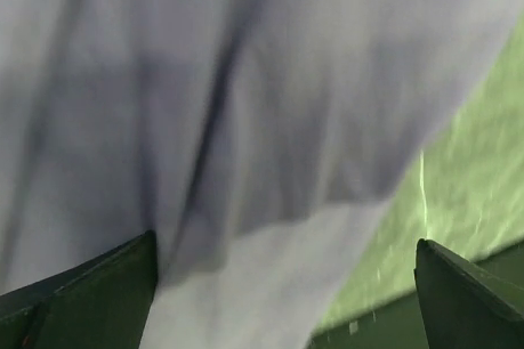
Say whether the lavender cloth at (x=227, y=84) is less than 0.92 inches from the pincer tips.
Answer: No
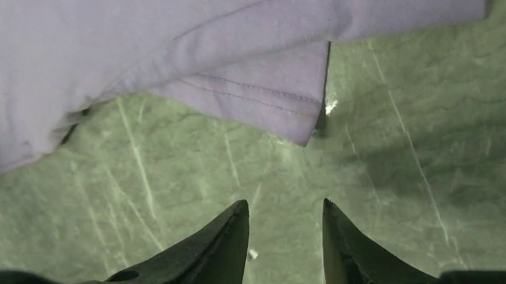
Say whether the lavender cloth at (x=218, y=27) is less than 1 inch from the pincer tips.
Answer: No
